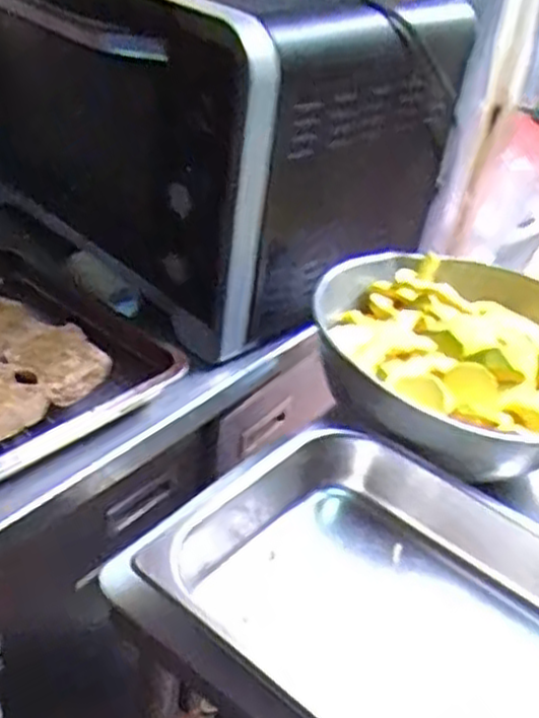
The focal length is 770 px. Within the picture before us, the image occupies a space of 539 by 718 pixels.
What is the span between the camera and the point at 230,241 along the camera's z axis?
2.517 ft

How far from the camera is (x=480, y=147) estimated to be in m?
0.911

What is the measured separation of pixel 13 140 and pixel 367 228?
1.592 feet

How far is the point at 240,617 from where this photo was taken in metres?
0.591

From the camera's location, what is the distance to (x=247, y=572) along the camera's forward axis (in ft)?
2.028

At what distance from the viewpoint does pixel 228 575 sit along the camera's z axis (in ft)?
1.994

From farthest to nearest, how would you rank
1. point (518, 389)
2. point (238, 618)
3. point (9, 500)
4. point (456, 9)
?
point (456, 9)
point (518, 389)
point (9, 500)
point (238, 618)

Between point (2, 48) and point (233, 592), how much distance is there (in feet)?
2.292

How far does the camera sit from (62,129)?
3.239ft

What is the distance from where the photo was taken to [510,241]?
1428mm

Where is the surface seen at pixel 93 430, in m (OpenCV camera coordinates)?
(-0.166, 0.068, 0.721)

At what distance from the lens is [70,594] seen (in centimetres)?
82.1

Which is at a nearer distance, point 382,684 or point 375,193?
point 382,684

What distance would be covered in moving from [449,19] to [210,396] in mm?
468

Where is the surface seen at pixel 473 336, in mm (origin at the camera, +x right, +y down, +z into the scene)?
(191, -21, 739)

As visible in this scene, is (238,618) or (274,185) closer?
(238,618)

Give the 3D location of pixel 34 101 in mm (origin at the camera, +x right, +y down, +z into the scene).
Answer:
(-293, -320, 958)

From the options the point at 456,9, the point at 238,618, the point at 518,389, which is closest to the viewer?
the point at 238,618

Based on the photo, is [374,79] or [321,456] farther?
[374,79]

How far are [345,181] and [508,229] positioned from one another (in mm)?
665

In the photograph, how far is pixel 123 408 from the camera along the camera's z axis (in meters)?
0.731

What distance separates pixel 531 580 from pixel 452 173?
50.3 centimetres

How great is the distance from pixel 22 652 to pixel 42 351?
334 millimetres
